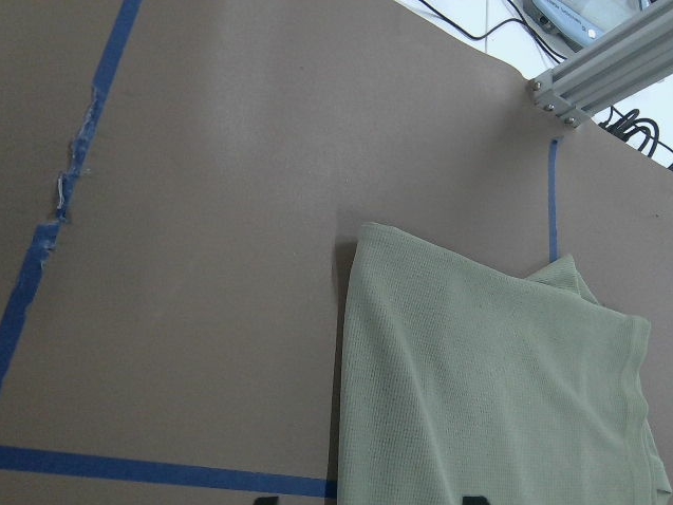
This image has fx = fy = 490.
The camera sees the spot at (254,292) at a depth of 31 centimeters.
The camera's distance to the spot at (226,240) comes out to 31 centimeters.
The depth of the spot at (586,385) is 43 centimeters.
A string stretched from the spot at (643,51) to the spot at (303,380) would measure 40 centimeters.
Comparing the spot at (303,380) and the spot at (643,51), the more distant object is the spot at (643,51).
